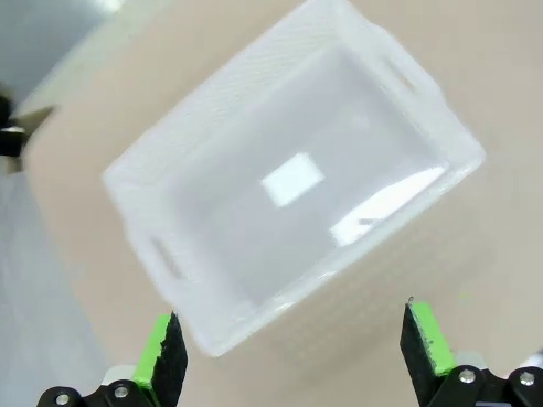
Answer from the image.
What's nearer the camera in this picture, the basket seen at (x=261, y=47) or the surface at (x=55, y=0)?
Answer:
basket seen at (x=261, y=47)
Give me the range from the camera to the surface at (x=25, y=2). Use centimeters. No need to be exact. Just the number.
Answer:
178
the depth at the surface at (x=389, y=333) in centimeters? No need to be exact. Just the number.
Answer:
37
How far into the scene is the surface at (x=454, y=301), counting from the camera in centimeters? No need to be exact. Just the number.
Answer:
35
What distance separates the surface at (x=276, y=90) from the camera in centimeters? No need to be exact. Just the number.
Answer:
42
Next, the distance between the surface at (x=276, y=90) and the basket seen at (x=261, y=47). Use centimeters. No need to be exact. Just the number.
Answer:
7
Order the surface at (x=115, y=86) and the surface at (x=386, y=397) by distance to the camera: which is closest?
Answer:
surface at (x=386, y=397)
In three-dimensional space, how far apart are the surface at (x=386, y=397) and the surface at (x=454, y=301) in centimeters? No need to be exact. Just the number.
Answer:
12
